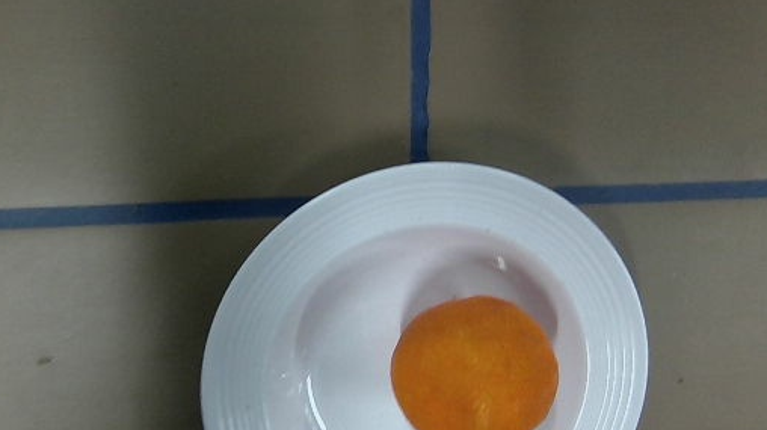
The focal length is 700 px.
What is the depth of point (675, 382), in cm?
39.8
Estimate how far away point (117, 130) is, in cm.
32.9
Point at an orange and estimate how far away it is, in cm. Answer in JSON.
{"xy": [471, 365], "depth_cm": 30.1}
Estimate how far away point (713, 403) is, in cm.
40.5
